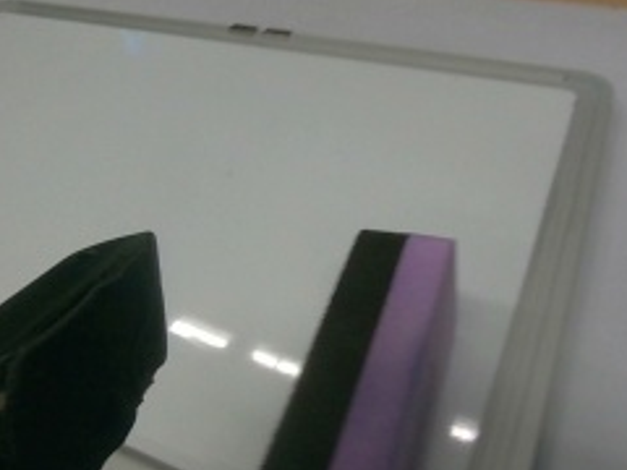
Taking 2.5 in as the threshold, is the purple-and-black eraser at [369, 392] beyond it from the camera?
Yes.
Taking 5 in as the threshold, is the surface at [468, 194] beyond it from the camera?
Yes.
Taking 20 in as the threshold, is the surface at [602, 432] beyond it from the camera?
No.
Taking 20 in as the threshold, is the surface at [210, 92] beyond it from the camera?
No.
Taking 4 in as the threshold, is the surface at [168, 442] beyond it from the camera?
Yes.
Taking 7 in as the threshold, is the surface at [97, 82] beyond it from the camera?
Yes.
